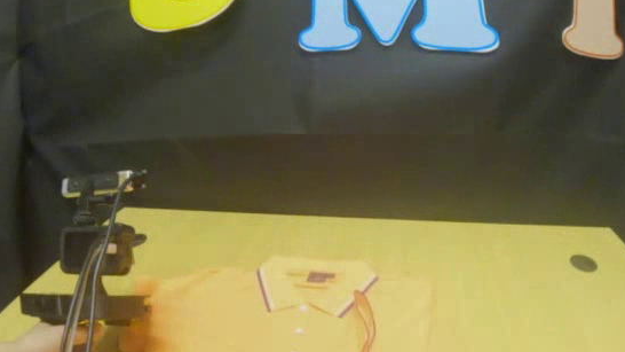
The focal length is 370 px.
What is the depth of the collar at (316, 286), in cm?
53.6
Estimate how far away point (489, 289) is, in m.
0.506
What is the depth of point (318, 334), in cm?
43.4
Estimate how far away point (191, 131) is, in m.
0.677
